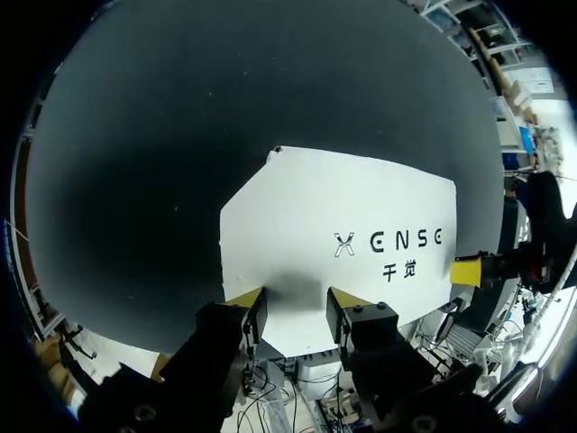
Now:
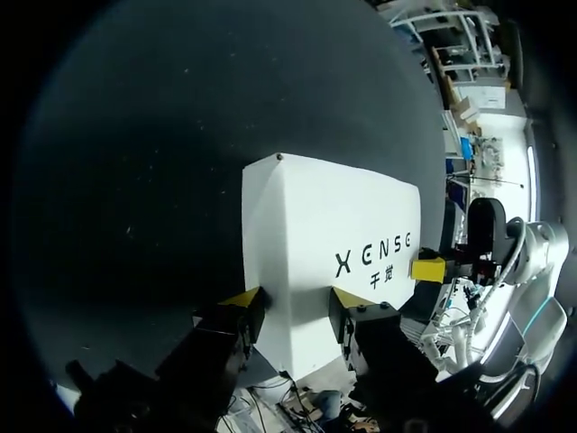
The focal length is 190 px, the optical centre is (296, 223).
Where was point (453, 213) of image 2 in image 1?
[514, 212]
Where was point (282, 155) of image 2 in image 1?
[282, 148]
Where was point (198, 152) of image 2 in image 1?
[227, 154]
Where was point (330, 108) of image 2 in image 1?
[342, 104]
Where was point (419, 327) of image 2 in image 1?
[475, 339]
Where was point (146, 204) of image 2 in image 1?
[191, 192]
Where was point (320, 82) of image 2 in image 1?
[330, 82]
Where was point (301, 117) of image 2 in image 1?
[312, 117]
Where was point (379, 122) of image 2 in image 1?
[403, 110]
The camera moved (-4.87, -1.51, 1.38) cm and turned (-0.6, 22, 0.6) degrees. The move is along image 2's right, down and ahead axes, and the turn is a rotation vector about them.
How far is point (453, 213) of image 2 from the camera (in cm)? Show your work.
Same point in image 1: (514, 212)
Lens distortion: too large to triangulate
Depth ≈ 78.4 cm
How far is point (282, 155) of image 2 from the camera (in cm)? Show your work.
Same point in image 1: (282, 148)
Lens distortion: small
Without the rotation = (282, 148) rotated by (0.6, -22, -0.6) degrees = (201, 138)
Disparity in x = 201 - 282 = -81 px
Pixels from centre = 201 - 296 = -95 px
Depth = (focal length · move right - pixels from centre · move ahead) / disparity = (190 · (-4.87) - (-95) · 1.38) / (-81) = (-925.3 - (-131.1)) / (-81) = -794.2 / (-81) = 9.8 cm
